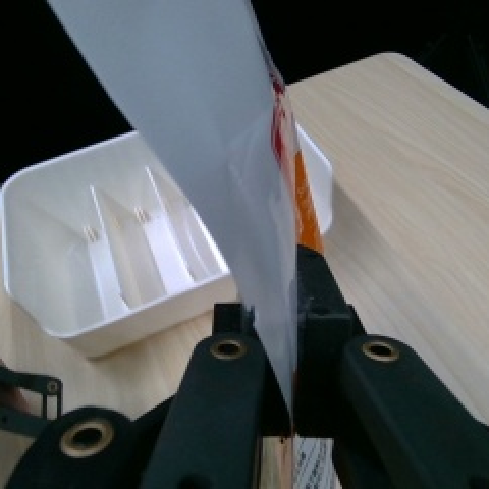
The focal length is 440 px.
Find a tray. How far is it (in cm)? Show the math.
Pixel: (47, 235)
Edges: (64, 156), (142, 337)
Apparent size = √((142 − 64)² + (337 − 156)²) = 197 px
Actual size ≈ 15.9 cm
Depth = focal length × actual size ÷ apparent size = 440 × 15.9 ÷ 197 = 35.5 cm
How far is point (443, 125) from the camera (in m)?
0.464
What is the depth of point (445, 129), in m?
0.459
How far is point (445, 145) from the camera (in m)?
0.442
